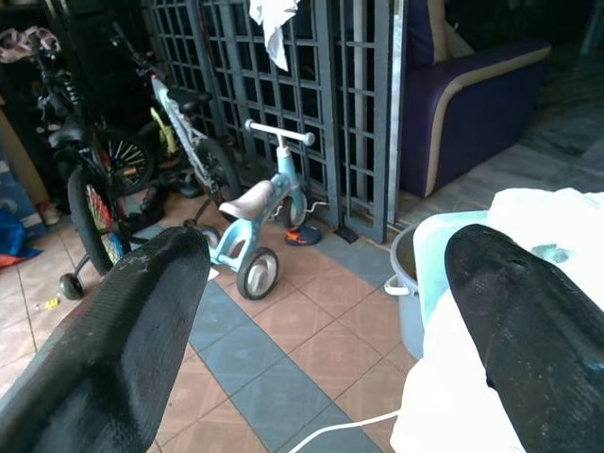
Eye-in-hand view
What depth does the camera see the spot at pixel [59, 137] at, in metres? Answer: 1.229 m
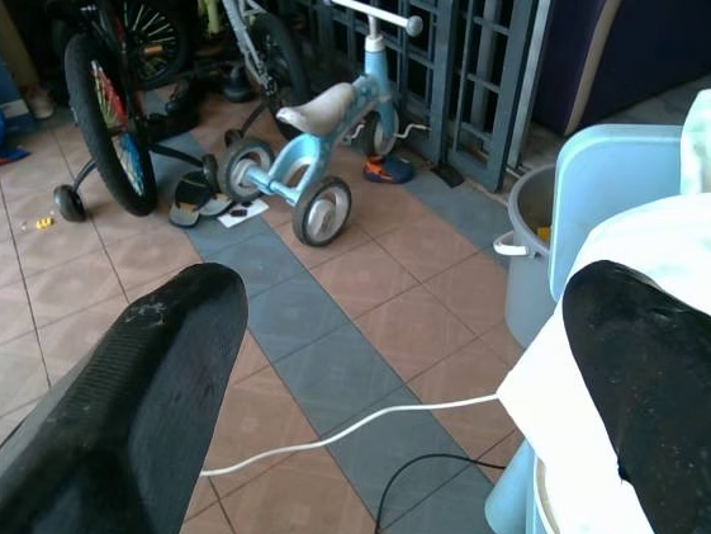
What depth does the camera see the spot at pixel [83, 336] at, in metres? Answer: 1.092 m
